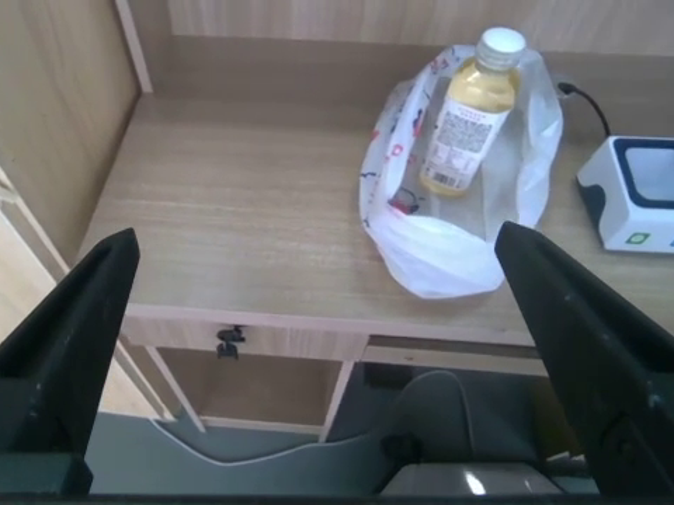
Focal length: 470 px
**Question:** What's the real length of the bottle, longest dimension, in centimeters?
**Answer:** 17.4 cm

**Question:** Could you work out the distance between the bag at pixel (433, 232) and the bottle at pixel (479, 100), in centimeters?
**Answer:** 13.8 cm

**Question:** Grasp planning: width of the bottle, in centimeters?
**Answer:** 5.7 cm

